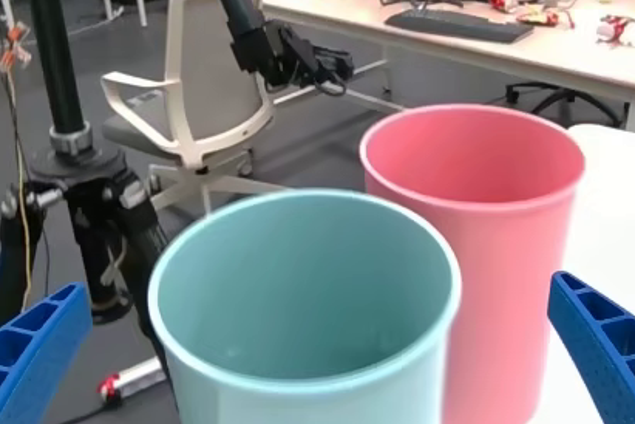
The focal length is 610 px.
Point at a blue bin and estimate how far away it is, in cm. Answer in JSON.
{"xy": [309, 386], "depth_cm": 25.6}
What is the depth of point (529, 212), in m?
0.379
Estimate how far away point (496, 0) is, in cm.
206.2
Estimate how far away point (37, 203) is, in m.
0.637
